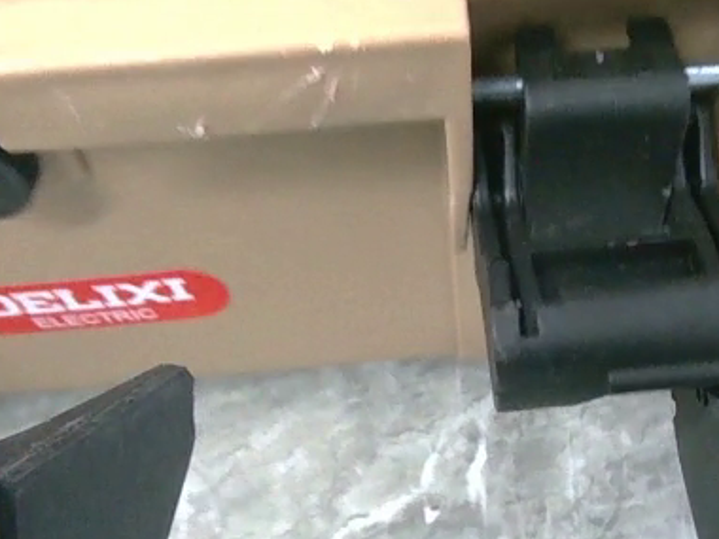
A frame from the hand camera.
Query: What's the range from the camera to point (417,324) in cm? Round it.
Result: 25
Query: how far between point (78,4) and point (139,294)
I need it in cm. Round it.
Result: 11
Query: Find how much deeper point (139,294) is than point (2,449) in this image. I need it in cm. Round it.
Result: 13
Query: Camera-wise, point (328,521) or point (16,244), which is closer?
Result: point (16,244)
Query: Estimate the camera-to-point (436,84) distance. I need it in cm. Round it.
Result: 13
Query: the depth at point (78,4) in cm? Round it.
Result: 14
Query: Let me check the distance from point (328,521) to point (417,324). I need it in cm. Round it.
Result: 7
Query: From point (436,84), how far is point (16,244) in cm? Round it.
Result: 12
